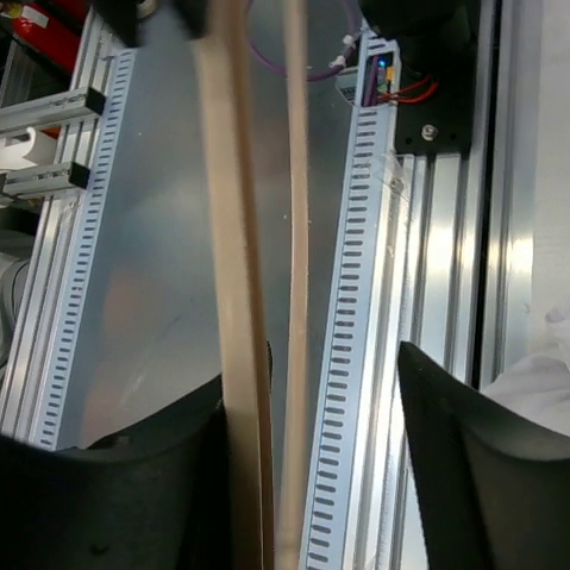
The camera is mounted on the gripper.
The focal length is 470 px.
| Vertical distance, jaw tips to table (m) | 0.25 |
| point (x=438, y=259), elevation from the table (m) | 0.00 |
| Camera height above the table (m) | 0.39 |
